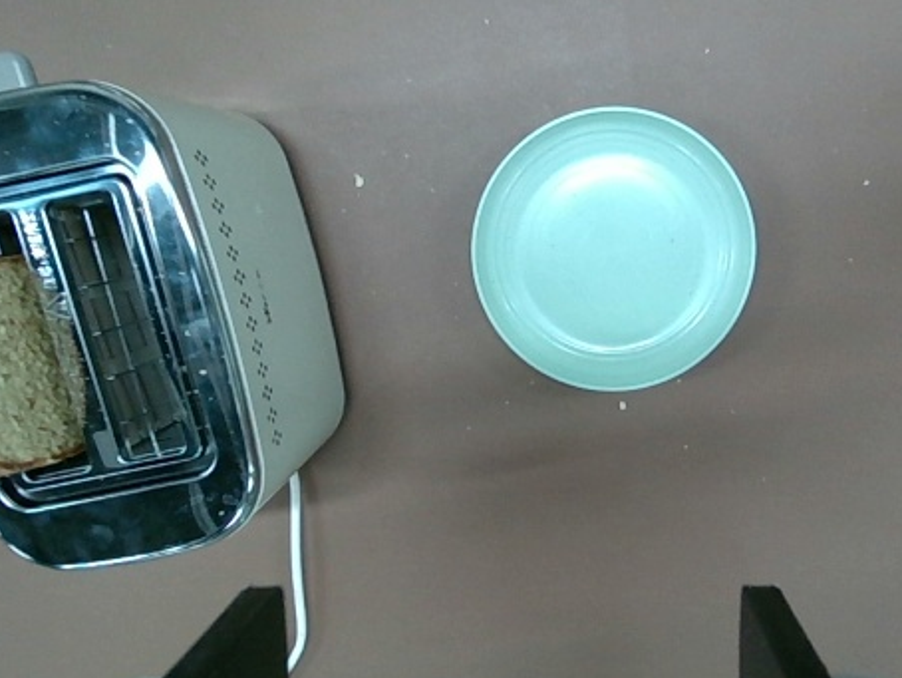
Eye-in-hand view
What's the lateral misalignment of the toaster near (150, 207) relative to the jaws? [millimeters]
Compared with the fingertips, the toaster sits off to the side by 193 mm to the left.
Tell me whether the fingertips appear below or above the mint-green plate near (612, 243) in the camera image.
In the camera image, the fingertips are below the mint-green plate near (612, 243).
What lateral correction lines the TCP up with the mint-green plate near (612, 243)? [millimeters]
The left-right offset of the mint-green plate near (612, 243) with respect to the end effector is 44 mm to the right.
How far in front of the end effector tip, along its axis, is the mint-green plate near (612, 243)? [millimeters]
Along where the gripper points, the separation between its tips and the mint-green plate near (612, 243) is 396 mm.
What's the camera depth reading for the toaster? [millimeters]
The toaster has a depth from the camera of 375 mm.
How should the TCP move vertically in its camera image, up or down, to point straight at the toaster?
To be aimed dead at the toaster, I should move in my camera view up.
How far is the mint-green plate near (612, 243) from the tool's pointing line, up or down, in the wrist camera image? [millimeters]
On the wrist cam picture, the mint-green plate near (612, 243) is away from where the fingers aim, vertically, by 76 mm up.
